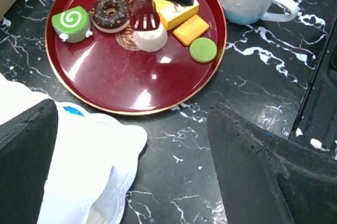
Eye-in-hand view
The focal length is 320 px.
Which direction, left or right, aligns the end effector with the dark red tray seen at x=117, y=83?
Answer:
left
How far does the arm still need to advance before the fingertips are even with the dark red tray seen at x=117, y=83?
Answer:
approximately 23.0 cm
